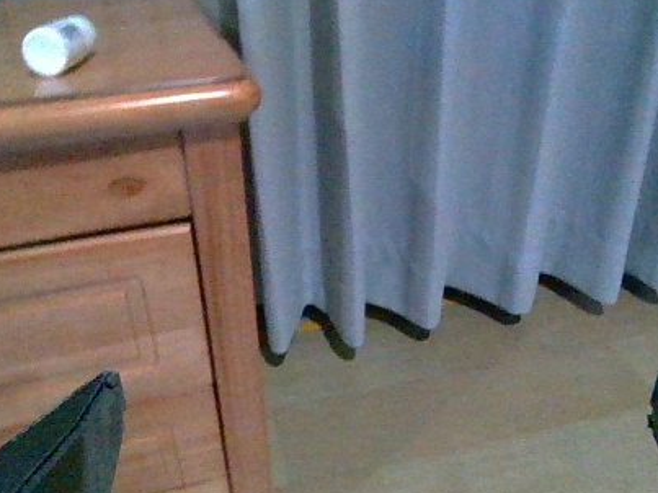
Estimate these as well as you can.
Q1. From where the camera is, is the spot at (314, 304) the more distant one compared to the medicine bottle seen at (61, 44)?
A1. Yes

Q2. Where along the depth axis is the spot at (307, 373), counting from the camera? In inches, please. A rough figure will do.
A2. Roughly 37 in

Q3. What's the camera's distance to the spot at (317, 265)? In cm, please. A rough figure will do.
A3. Roughly 92 cm

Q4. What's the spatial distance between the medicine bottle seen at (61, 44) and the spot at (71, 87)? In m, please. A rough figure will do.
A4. Roughly 0.04 m

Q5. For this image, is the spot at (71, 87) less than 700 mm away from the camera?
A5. Yes

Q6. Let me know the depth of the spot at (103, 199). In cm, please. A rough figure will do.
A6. Roughly 43 cm

